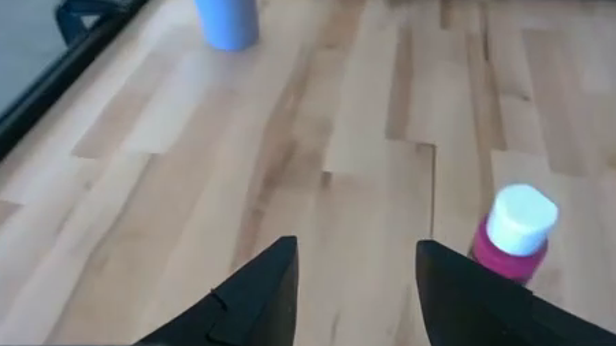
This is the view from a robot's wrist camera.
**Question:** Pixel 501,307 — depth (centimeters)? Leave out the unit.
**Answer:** 7.0

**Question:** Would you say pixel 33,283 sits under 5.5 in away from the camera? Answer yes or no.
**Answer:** No.

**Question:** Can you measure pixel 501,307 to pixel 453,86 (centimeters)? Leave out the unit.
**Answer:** 37.7

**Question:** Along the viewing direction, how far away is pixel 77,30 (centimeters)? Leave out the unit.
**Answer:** 51.3

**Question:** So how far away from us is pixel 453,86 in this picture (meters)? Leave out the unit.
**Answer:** 0.417

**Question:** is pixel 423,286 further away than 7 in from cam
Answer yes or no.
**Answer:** No.

